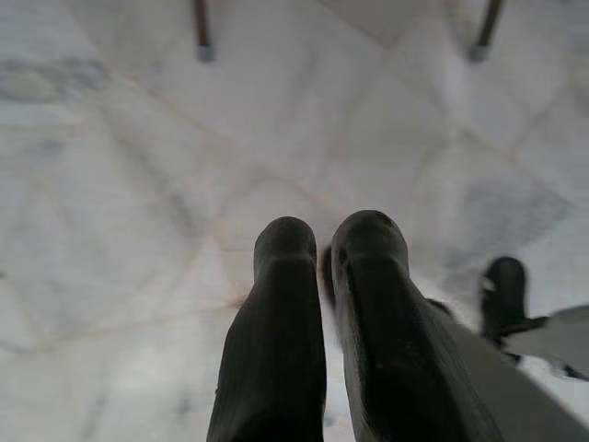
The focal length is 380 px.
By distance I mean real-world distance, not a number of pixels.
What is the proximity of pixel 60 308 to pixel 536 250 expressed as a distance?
80.2 cm

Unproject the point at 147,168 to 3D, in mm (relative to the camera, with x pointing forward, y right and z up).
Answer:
(620, -250, 87)

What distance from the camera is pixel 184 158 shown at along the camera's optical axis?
2.025 ft

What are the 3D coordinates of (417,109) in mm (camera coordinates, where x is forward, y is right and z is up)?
(600, 194, 181)

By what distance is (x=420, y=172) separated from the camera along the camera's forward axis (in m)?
0.602

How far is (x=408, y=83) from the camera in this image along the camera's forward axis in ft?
1.965

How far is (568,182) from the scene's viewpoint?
1.952 ft

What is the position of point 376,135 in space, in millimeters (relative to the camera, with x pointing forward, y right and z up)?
(604, 129, 138)

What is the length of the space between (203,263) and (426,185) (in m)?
0.387

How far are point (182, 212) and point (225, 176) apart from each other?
94 mm

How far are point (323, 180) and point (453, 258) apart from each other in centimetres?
24.6

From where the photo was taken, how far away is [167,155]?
0.619m

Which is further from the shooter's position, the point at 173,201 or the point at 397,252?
the point at 173,201

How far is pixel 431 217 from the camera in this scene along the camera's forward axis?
0.604 metres

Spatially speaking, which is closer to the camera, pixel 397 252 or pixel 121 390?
pixel 397 252

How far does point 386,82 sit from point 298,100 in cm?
14.4

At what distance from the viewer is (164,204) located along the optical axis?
2.036 ft

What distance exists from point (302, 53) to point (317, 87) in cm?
6.1

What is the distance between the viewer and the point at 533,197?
597mm

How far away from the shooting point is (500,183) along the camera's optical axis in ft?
1.963

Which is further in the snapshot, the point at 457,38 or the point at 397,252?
the point at 457,38
